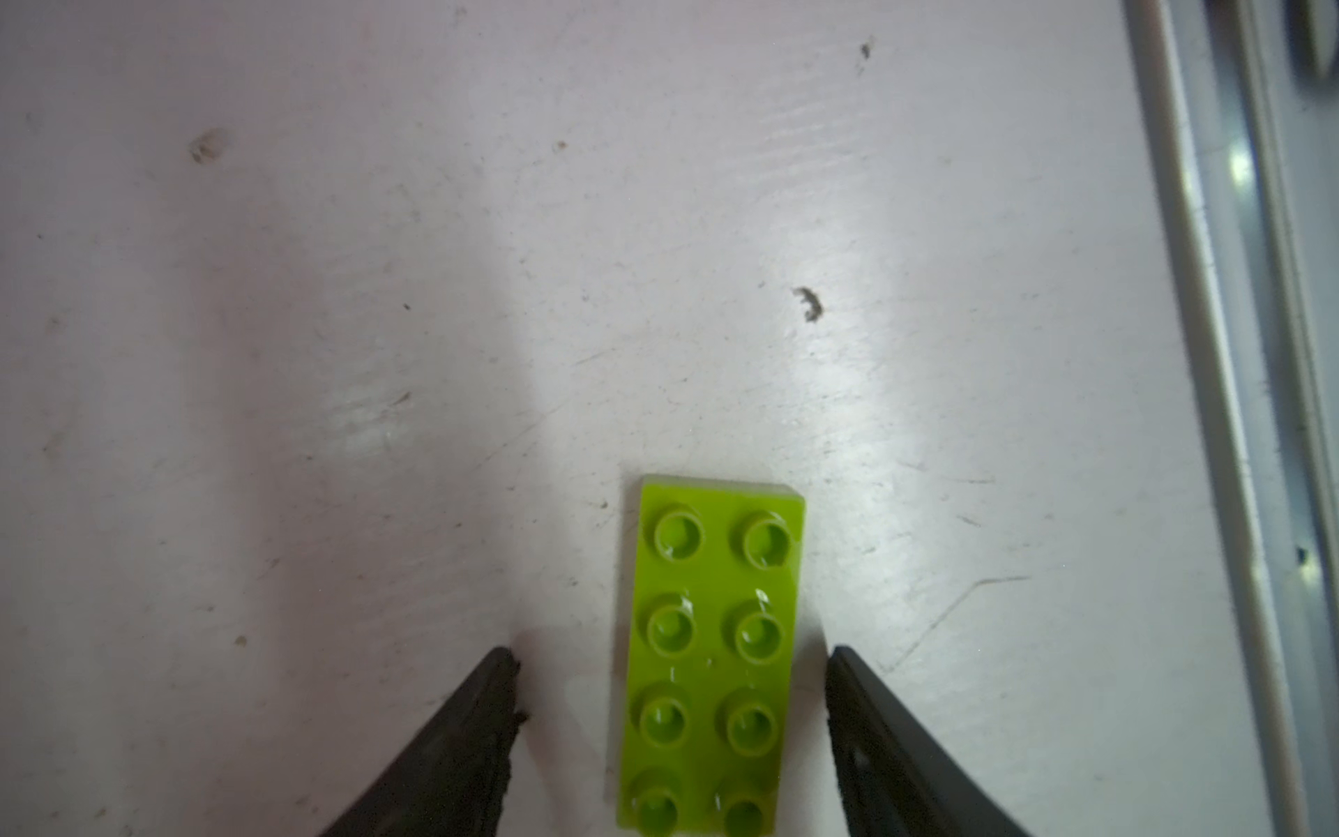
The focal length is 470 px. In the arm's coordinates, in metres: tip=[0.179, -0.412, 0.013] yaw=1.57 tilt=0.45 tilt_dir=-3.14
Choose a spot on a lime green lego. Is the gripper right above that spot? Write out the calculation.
Lime green lego: at (718, 533)
Going straight down, the gripper lands at: (669, 681)
Offset right in the picture: about 0.009 m
Offset up in the picture: about 0.029 m
Picture right, in the arm's axes = (cos(yaw), sin(yaw)) = (cos(1.57), sin(1.57)) = (0.001, 1.000)
Picture up, in the arm's axes = (-sin(yaw), cos(yaw)) = (-1.000, 0.001)
Move = offset right * picture right + offset up * picture up = 0.009 * (0.001, 1.000) + 0.029 * (-1.000, 0.001) = (-0.029, 0.009) m
Goal = tip + move = (0.179, -0.412) + (-0.029, 0.009) = (0.150, -0.403) m
Distance to move = sqrt((-0.029)^2 + 0.009^2) = 0.030 m
Lined up (within 0.02 m)? 0.030 >= 0.02, so no
